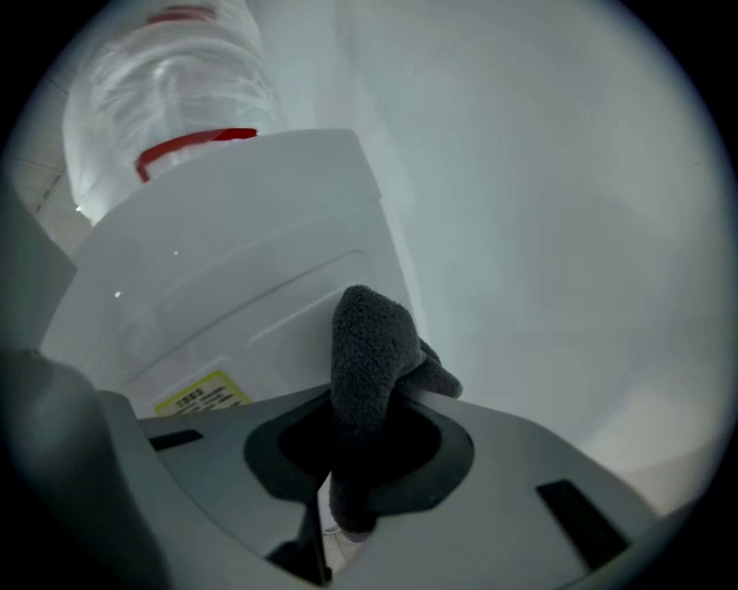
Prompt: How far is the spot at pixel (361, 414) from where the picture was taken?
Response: 0.077 m

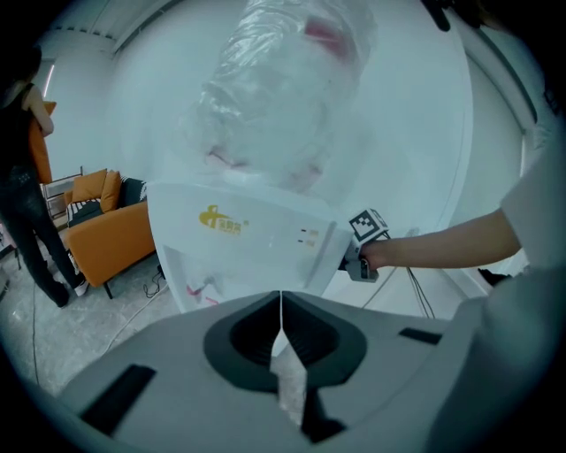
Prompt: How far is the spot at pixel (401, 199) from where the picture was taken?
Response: 0.465 m

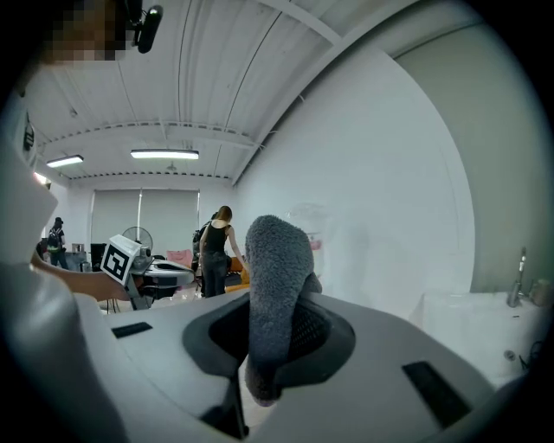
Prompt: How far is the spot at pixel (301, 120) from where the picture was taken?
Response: 1.274 m

